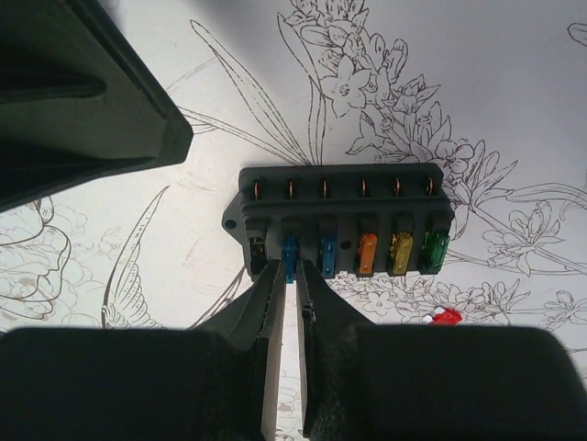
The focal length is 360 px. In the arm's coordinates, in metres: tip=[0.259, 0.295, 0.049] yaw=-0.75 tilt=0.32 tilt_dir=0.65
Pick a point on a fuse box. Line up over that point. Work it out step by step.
Fuse box: at (363, 220)
Where the gripper would land: (282, 262)
Gap right in the picture ≈ 0.033 m
Gap up in the picture ≈ 0.016 m
Picture right, in the arm's axes = (cos(yaw), sin(yaw)) = (cos(-0.75), sin(-0.75)) = (0.732, -0.682)
Picture up, in the arm's axes = (-sin(yaw), cos(yaw)) = (0.682, 0.732)
Move = gap right · picture right + gap up · picture up = 0.033 · (0.732, -0.682) + 0.016 · (0.682, 0.732) = (0.035, -0.011) m
Target = tip + move = (0.259, 0.295) + (0.035, -0.011) = (0.294, 0.284) m
Distance to move = √(0.035² + (-0.011)²) = 0.037 m
Already lined up (within 0.02 m)? 0.037 ≥ 0.02, so no
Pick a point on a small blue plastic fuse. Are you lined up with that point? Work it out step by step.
Small blue plastic fuse: at (290, 247)
Where the gripper would land: (282, 262)
Gap right in the picture ≈ 0.003 m
Gap up in the picture ≈ 0.006 m
Picture right, in the arm's axes = (cos(yaw), sin(yaw)) = (cos(-0.75), sin(-0.75)) = (0.732, -0.682)
Picture up, in the arm's axes = (-sin(yaw), cos(yaw)) = (0.682, 0.732)
Move = gap right · picture right + gap up · picture up = 0.003 · (0.732, -0.682) + 0.006 · (0.682, 0.732) = (0.006, 0.002) m
Target = tip + move = (0.259, 0.295) + (0.006, 0.002) = (0.265, 0.297) m
Distance to move = √(0.006² + 0.002²) = 0.006 m
Lined up (within 0.02 m)? 0.006 < 0.02, so yes
